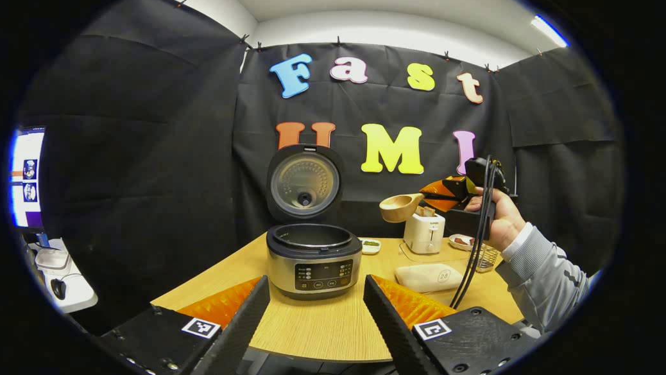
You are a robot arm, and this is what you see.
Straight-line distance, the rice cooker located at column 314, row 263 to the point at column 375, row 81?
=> ~110.1 cm
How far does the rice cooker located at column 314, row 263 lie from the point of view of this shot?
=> ~38.9 cm
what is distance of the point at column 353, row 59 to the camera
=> ~100.5 cm
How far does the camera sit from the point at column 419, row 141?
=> ~102.0 cm
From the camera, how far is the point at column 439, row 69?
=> ~98.2 cm
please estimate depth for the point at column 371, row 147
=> ~102.4 cm
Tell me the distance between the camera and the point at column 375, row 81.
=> ~101.0 cm
